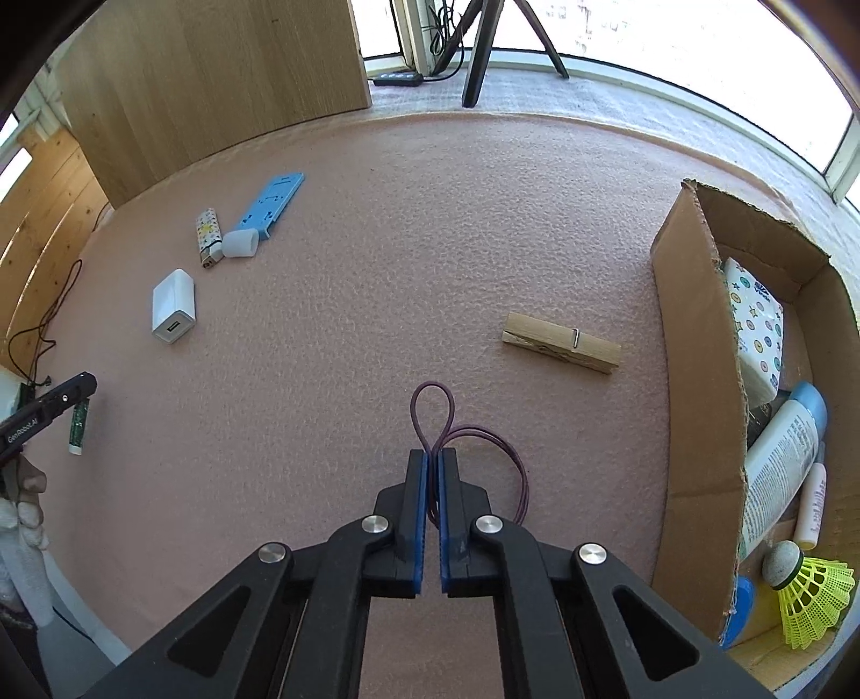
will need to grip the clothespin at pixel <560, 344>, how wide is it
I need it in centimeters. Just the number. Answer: 1.6
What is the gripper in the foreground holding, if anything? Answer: A looped dark purple cord
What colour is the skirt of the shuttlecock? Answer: The shuttlecock's skirt is bright yellow-green.
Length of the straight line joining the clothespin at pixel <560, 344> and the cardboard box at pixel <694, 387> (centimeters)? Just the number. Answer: 6.9
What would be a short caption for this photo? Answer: Gripper sorting small items on a table
